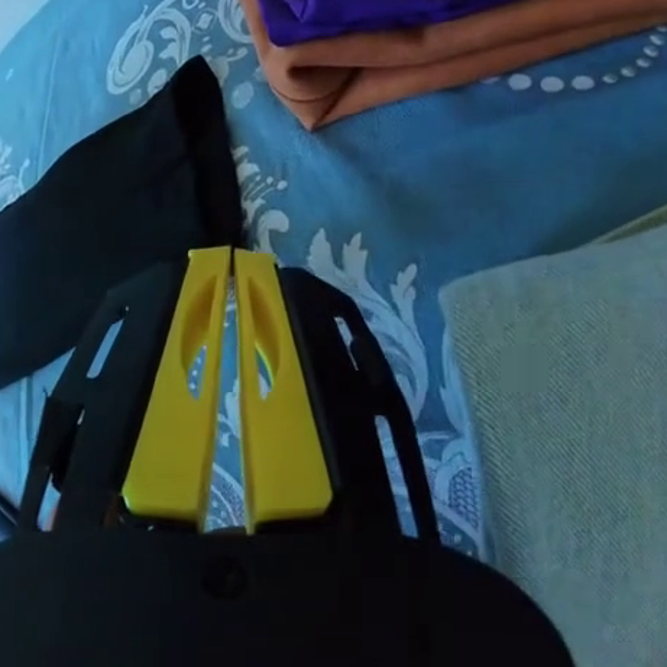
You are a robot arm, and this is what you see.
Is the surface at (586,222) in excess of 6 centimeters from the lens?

Yes

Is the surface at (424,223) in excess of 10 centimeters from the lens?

Yes

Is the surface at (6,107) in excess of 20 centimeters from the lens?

Yes

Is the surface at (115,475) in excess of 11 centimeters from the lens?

No

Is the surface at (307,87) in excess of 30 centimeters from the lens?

No

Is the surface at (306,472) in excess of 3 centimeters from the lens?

Yes

